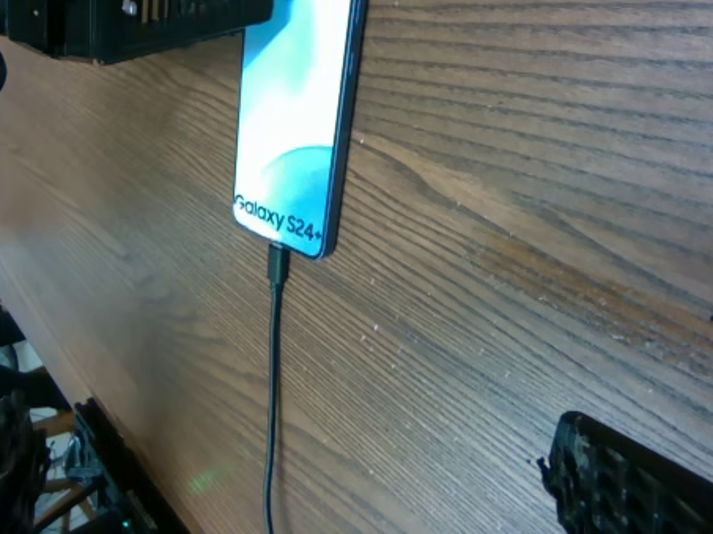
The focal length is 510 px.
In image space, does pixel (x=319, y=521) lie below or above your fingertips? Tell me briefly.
In the 2D image, pixel (x=319, y=521) is below the fingertips.
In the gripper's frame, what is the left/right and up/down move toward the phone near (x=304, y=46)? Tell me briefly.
Move 0.2 centimeters left and 5.8 centimeters up.
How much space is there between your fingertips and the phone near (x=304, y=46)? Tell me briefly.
I'd put it at 18.9 centimeters.
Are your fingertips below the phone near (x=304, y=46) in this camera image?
Yes.
